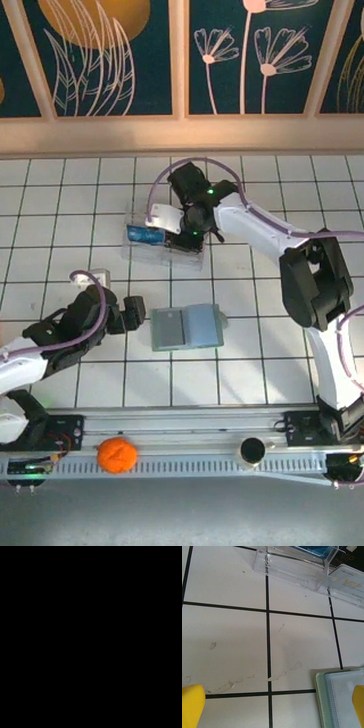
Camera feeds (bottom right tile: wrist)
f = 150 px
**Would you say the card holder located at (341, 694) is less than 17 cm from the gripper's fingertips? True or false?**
True.

